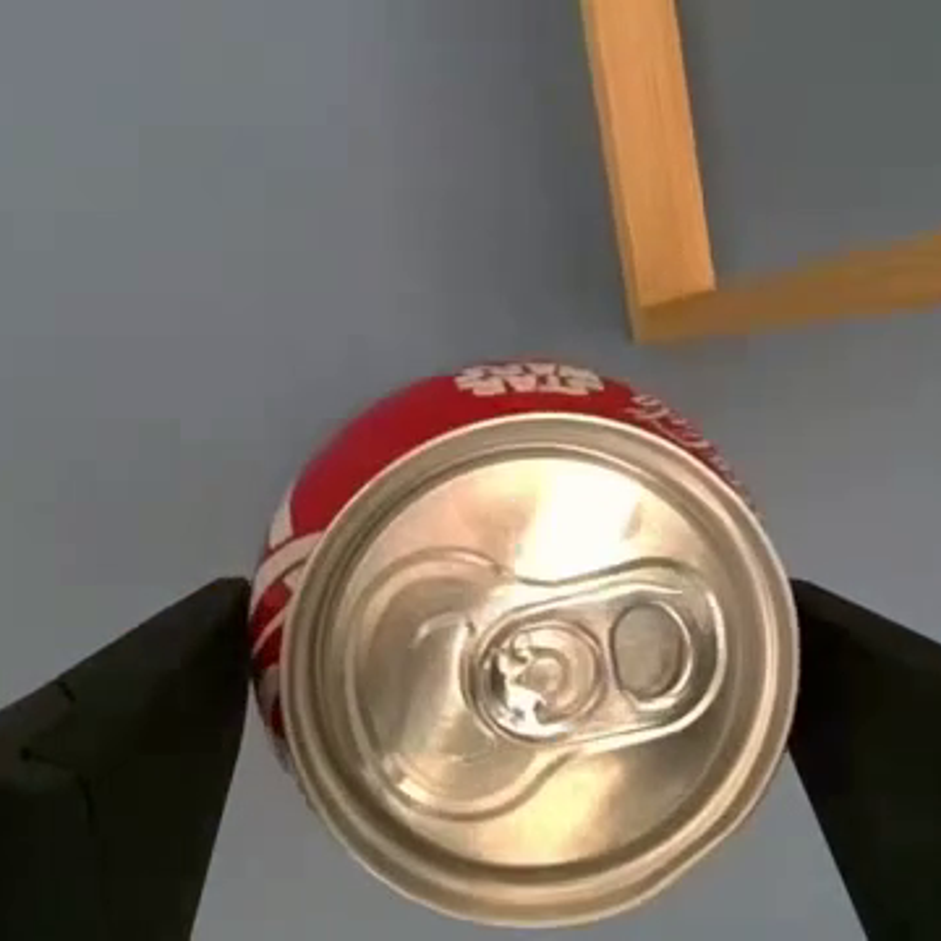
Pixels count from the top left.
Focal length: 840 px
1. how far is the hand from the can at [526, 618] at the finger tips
Estimated at 24 millimeters.
